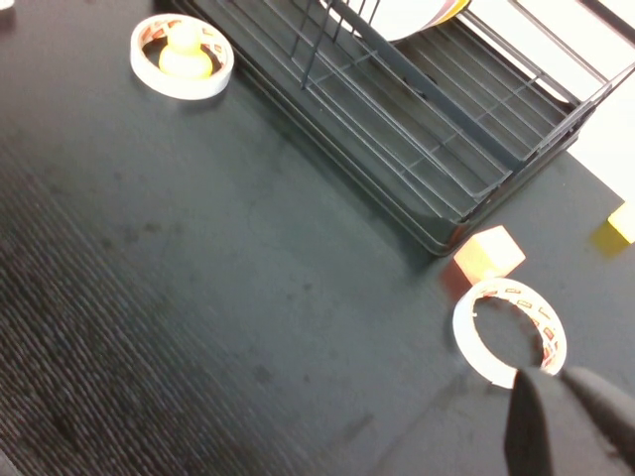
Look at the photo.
(1) Report the depth value at pixel (600, 333). I need it in millimeters. Tell me briefly.
Solution: The distance between the lens and pixel (600, 333) is 547 mm.
(2) whats closer to the camera pixel (323, 166) or pixel (123, 413)
Tell me briefly.
Solution: Comparing pixel (323, 166) with pixel (123, 413), the nearer to the camera is pixel (123, 413).
(3) How far does the camera sit from pixel (203, 41), in millimeters? Tell me briefly.
Solution: From where the picture was taken, pixel (203, 41) is about 586 mm away.
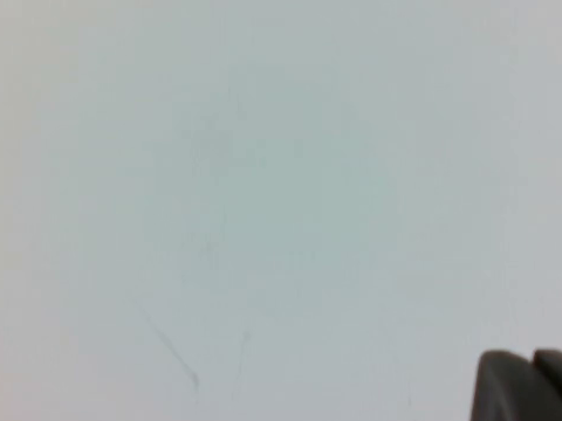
(4) Report the depth value at pixel (402, 75). I need it in millimeters. Tell me briefly.
Solution: The distance between the lens and pixel (402, 75) is 445 mm.
(5) How far does the camera sit from pixel (233, 309), in millimeters? Tell me briefly.
Solution: From where the picture was taken, pixel (233, 309) is about 471 mm away.
